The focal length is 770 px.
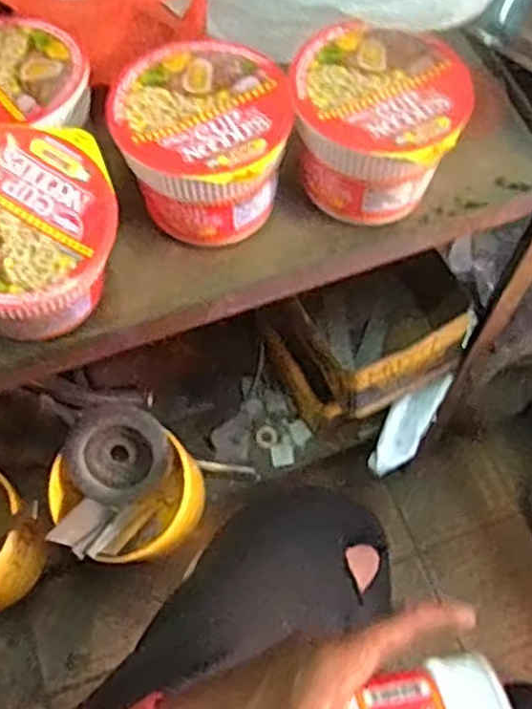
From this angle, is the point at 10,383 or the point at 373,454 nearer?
the point at 10,383

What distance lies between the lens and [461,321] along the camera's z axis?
1.833 ft

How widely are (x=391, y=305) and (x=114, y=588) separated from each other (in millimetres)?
393

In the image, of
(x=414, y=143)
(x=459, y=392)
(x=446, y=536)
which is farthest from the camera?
(x=446, y=536)

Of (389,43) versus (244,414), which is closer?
(389,43)

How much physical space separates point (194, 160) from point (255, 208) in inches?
2.11

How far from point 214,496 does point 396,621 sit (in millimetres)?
353

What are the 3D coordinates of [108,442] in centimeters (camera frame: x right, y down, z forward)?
(-12.7, 7.2, 62.2)

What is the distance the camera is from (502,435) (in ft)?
2.74

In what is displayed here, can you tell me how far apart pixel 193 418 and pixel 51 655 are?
26.8cm

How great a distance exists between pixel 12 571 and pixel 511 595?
19.24 inches

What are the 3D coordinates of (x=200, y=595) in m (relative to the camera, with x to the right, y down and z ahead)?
(-0.051, 0.186, 0.587)

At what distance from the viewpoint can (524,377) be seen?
71.3 centimetres

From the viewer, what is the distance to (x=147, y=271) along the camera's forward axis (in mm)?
440

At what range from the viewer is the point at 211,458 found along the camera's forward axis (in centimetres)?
70.9

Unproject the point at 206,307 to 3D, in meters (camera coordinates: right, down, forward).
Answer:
(-0.033, -0.026, 0.425)

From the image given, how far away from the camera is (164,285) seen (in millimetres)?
435

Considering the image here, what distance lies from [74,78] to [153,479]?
1.080 feet

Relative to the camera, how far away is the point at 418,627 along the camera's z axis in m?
0.37

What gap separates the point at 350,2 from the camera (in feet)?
1.31

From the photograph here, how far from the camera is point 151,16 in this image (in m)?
0.39

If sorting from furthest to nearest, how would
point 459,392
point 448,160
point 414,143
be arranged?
point 459,392 > point 448,160 > point 414,143

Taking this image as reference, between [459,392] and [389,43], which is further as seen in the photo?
[459,392]
